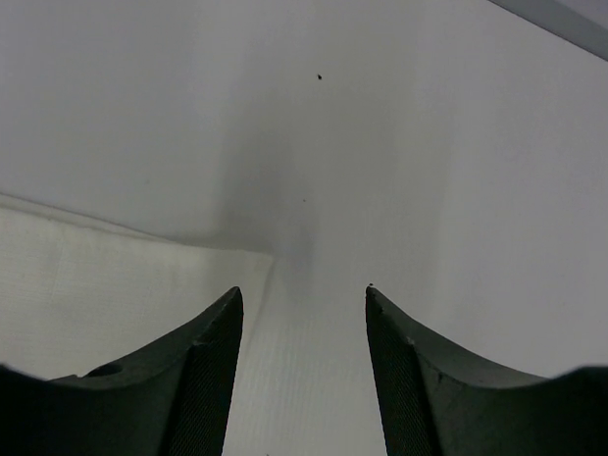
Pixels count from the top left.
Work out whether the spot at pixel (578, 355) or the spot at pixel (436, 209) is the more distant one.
the spot at pixel (578, 355)

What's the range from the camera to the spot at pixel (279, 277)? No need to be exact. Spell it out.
one hundred ninety-five millimetres

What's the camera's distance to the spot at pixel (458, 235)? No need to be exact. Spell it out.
two hundred thirty-six millimetres

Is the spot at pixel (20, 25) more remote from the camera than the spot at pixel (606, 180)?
no

